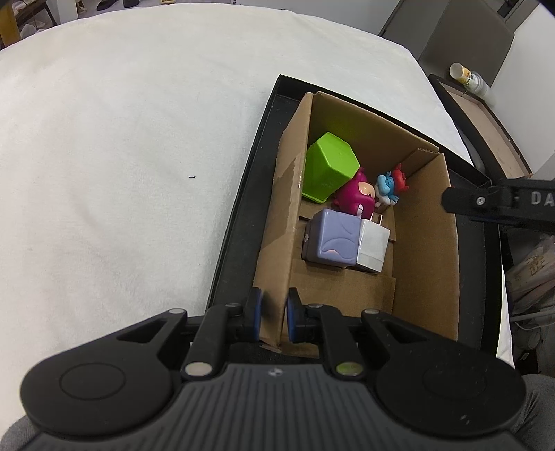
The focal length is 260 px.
The real-world width of the purple cube is close to 5.0cm.
The depth of the purple cube is 21.0cm.
